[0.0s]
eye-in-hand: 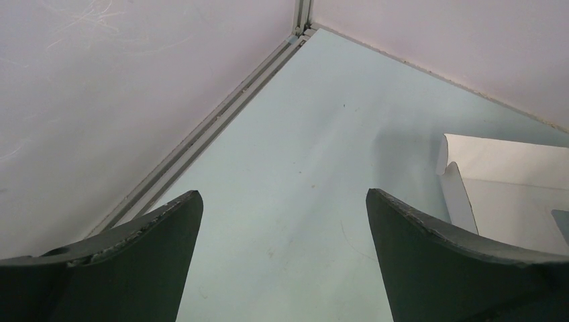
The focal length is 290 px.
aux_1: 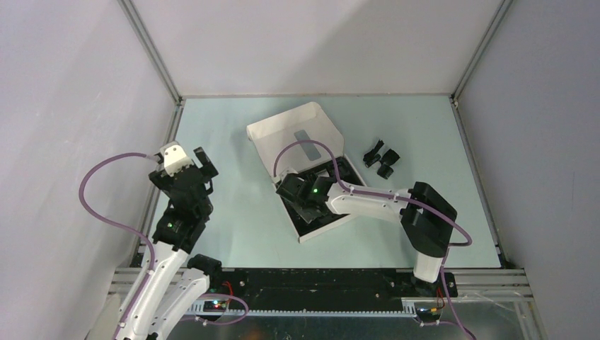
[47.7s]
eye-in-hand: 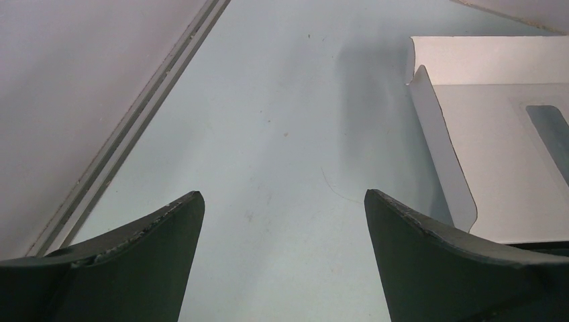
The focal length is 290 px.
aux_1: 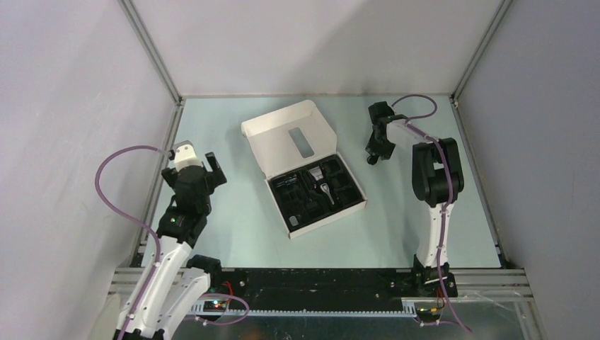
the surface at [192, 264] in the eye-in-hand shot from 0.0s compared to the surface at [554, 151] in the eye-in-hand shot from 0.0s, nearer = the surface at [192, 264] in the eye-in-hand shot from 0.0s
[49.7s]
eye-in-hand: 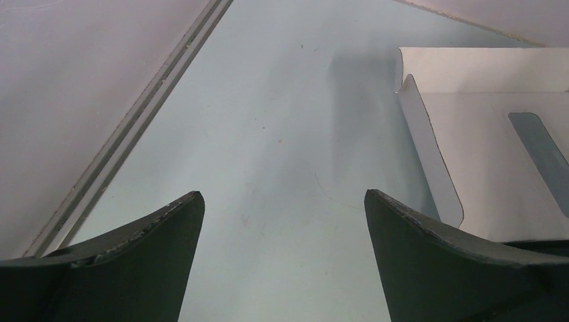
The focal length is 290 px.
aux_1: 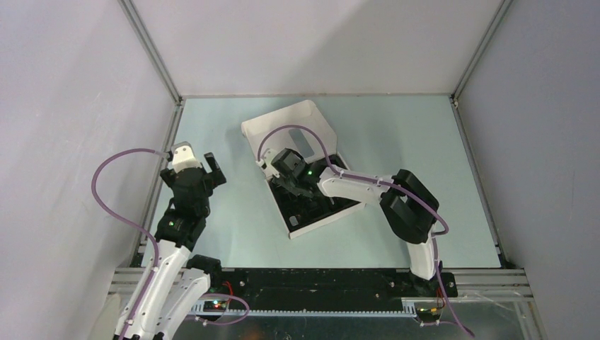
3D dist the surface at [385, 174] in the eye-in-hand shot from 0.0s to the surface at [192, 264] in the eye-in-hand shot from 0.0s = 30 centimeters
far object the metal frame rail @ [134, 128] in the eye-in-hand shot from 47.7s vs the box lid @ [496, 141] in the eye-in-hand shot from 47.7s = the metal frame rail
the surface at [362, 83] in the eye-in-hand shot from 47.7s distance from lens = 41 centimeters
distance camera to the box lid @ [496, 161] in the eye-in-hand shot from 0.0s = 42 centimeters
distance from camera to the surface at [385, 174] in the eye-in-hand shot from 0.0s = 44 centimeters
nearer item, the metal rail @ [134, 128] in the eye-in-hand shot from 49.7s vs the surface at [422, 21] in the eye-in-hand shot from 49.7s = the metal rail @ [134, 128] in the eye-in-hand shot from 49.7s
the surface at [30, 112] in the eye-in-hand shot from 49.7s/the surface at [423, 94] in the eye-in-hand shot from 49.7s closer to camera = the surface at [30, 112] in the eye-in-hand shot from 49.7s
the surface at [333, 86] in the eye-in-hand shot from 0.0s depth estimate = 53 centimeters
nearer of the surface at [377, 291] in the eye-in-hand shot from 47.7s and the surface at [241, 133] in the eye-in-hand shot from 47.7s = the surface at [377, 291] in the eye-in-hand shot from 47.7s
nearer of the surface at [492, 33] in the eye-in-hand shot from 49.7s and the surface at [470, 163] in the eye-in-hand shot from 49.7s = the surface at [470, 163] in the eye-in-hand shot from 49.7s
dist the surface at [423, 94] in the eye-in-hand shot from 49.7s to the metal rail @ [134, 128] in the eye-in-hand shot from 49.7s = 41 centimeters
